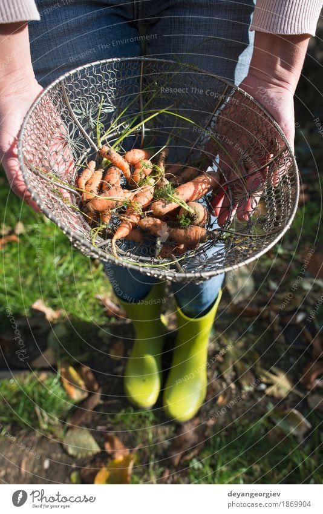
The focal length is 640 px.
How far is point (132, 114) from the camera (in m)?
0.875
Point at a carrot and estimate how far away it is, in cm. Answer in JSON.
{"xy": [175, 232], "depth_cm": 79.5}
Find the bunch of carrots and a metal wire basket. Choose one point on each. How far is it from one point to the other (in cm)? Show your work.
Bunch of carrots: at (147, 198), depth ~ 81.2 cm
Metal wire basket: at (187, 140), depth ~ 88.6 cm
Difference across the image ~ 10.4 cm
Depth difference = 88.6 - 81.2 = 7.4 cm
Distance = sqrt(difference across the image**2 + depth difference**2) = sqrt(10.4**2 + 7.4**2) = 12.8 cm
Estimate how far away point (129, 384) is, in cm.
99.8
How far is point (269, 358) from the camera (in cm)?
103.6
